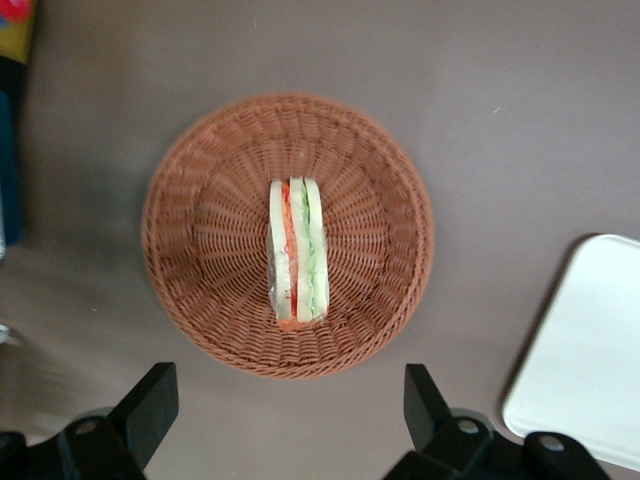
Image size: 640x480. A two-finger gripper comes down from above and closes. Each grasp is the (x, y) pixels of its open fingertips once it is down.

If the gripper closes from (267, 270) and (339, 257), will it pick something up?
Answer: Yes

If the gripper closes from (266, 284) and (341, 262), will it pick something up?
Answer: Yes

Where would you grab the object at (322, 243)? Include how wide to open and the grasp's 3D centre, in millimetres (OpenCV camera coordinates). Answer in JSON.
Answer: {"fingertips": [[262, 267], [343, 258]], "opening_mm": 77, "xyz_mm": [-18, 17, 361]}

